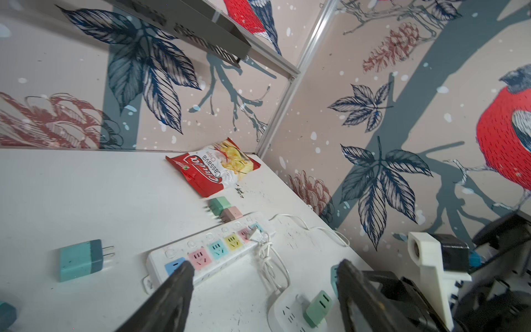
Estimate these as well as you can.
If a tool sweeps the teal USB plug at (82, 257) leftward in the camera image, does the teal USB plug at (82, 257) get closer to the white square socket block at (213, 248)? No
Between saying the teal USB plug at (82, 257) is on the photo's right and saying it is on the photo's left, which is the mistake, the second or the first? The first
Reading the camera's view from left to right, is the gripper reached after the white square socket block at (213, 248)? Yes
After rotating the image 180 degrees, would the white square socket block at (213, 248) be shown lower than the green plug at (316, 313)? Yes
